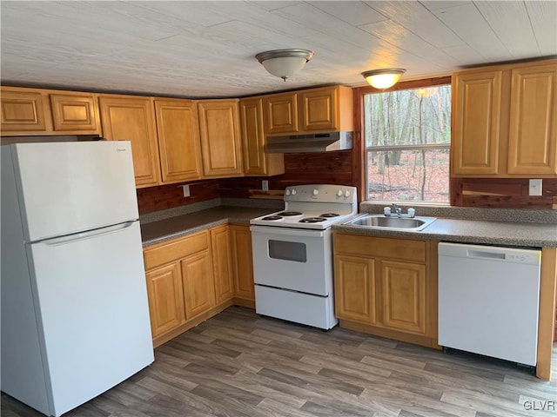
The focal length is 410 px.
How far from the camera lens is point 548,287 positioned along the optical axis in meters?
2.50

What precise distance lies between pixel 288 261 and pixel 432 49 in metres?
1.95

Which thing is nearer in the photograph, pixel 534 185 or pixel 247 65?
pixel 247 65

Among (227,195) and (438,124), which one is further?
(227,195)

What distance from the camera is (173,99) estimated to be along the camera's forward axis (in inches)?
143

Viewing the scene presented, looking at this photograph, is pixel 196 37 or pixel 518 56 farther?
pixel 518 56

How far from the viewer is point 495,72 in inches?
109

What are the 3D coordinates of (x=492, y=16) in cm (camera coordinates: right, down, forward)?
(90, -81, 172)

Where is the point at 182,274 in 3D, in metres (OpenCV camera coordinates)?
(-0.81, 0.55, 3.42)

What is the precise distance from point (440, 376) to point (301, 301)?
120cm

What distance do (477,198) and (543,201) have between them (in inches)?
17.3

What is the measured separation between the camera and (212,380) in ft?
9.20

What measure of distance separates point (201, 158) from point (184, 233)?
878mm

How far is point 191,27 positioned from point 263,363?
231cm

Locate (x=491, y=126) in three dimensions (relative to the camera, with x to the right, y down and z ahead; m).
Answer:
(1.49, -0.58, 2.86)

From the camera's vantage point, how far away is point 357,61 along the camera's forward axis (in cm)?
252

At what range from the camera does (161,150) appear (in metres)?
3.54

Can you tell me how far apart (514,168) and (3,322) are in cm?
350

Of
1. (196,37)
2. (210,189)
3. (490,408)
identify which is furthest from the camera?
(210,189)

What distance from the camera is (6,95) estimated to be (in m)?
2.50

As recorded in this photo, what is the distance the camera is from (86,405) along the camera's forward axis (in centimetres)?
260

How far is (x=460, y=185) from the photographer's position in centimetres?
329

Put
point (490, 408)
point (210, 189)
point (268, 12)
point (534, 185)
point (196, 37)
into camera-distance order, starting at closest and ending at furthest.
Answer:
point (268, 12) < point (196, 37) < point (490, 408) < point (534, 185) < point (210, 189)
